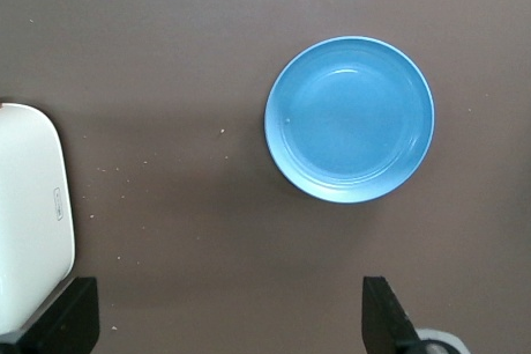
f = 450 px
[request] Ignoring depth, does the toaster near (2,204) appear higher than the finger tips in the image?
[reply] yes
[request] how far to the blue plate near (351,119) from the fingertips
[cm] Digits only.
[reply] 40
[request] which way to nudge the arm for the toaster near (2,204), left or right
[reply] left
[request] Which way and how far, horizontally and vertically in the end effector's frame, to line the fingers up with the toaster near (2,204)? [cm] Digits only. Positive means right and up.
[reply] -23, -4
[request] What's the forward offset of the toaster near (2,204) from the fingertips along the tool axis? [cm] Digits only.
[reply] 24
